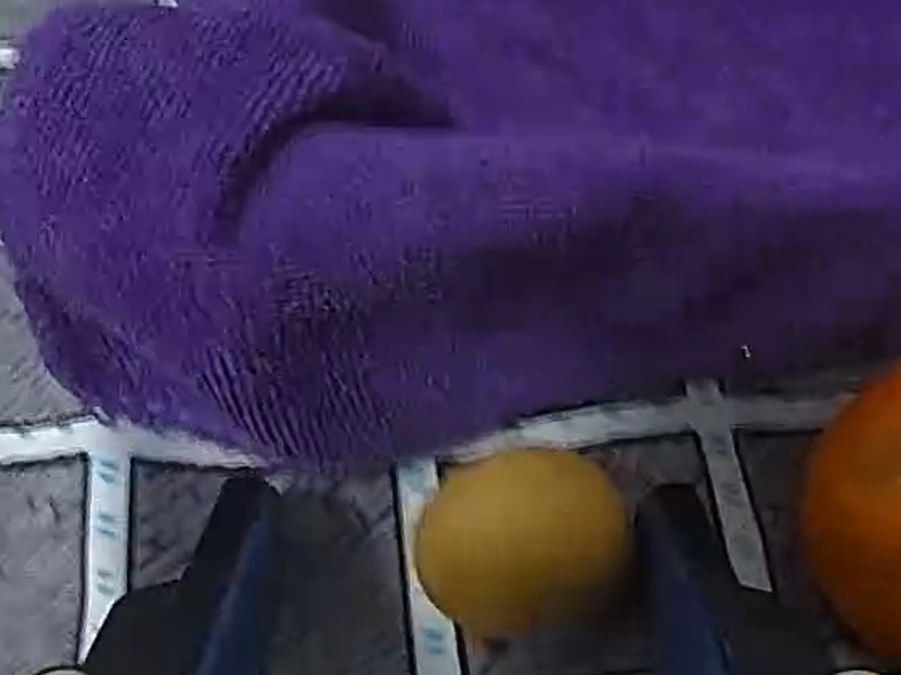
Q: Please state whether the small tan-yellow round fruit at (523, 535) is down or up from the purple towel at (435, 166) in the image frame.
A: down
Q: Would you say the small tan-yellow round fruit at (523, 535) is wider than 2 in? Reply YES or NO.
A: NO
